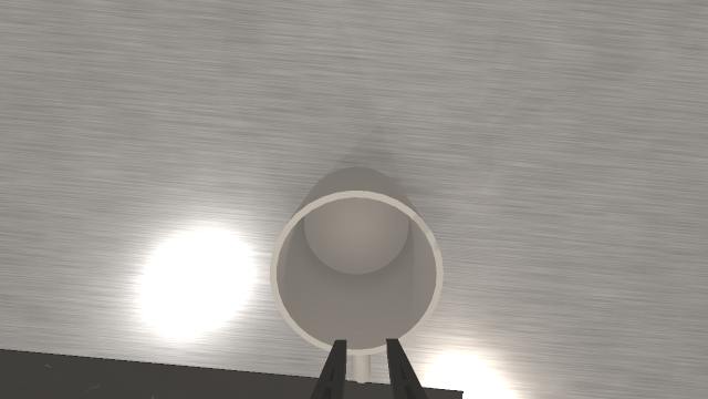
Camera-to-mug at pixel (356, 266) range in cm?
Answer:
Approximately 27.8 cm
Which is nearest the camera out of the point at (190, 104) and the point at (347, 339)?
Answer:
The point at (347, 339)
What is the depth value of the point at (123, 365) in cm?
Answer:
Approximately 29.7 cm
Compute the depth of the point at (648, 39) in camera coordinates. Answer in cm.
Answer:
Approximately 25.4 cm
Is the point at (186, 135) in excess of 40 cm from the lens? Return a boolean.
Answer:
False
Could you estimate how far the point at (125, 154) is from the camera in cm?
Answer:
Approximately 26.9 cm
The point at (544, 324) is how far from the camera in cm?
Answer:
Approximately 28.9 cm
